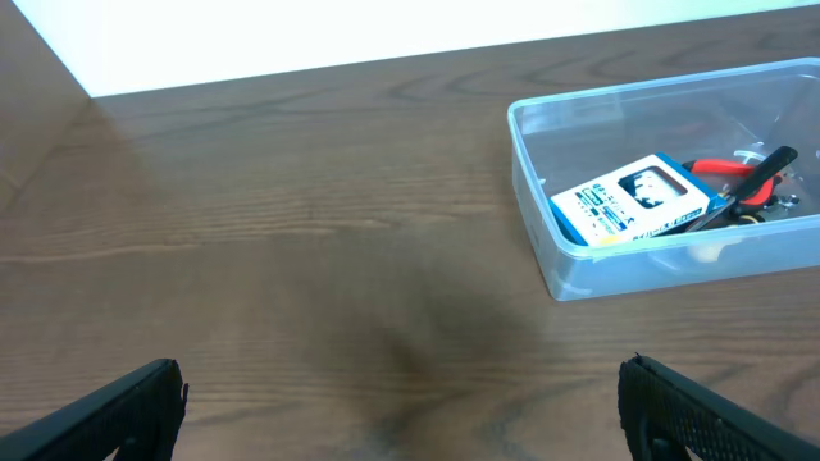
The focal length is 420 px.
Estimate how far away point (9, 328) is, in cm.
42.7
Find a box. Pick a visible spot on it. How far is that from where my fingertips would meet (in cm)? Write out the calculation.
Where the fingertips would meet: pixel (409, 378), depth ≈ 9.5 cm
Box: pixel (724, 114), depth ≈ 43.0 cm
Ahead = object depth - fingertip depth = 43.0 - 9.5 = 33.5 cm
Right of the fingertips ≈ 32.6 cm
Down from the fingertips ≈ -15.6 cm
Distance = √(ahead² + right² + down²) = √(33.5² + 32.6² + (-15.6)²) = 49.3 cm
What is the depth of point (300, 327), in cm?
39.2
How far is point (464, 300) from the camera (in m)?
0.390
